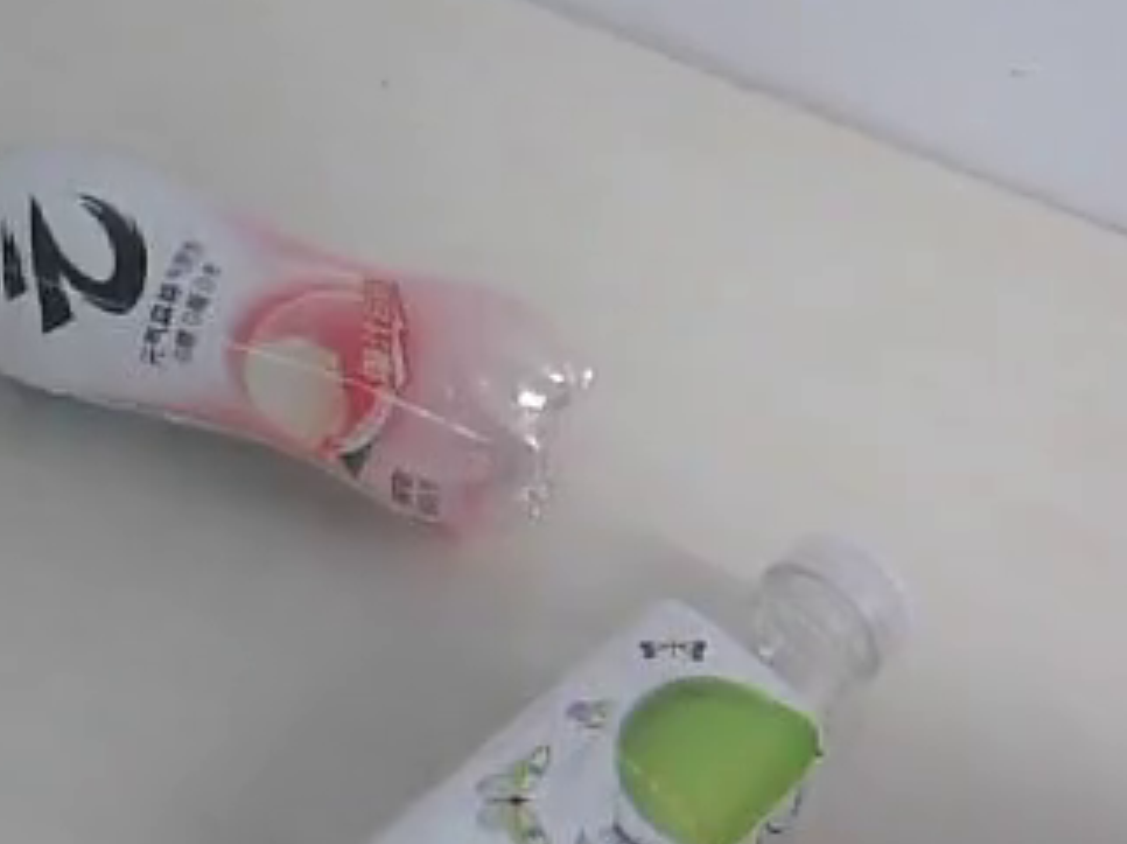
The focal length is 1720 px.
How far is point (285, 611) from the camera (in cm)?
46.7
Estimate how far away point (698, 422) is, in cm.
53.0
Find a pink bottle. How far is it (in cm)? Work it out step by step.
Position in the image: (78, 271)
Opposite edges: (158, 414), (227, 216)
Span in the image = √((227 − 158)² + (414 − 216)²) = 210 px
True span ≈ 5.6 cm
Depth = focal length × true span / span in the image = 1720 × 5.6 / 210 = 45.9 cm
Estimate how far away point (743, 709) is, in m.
0.402
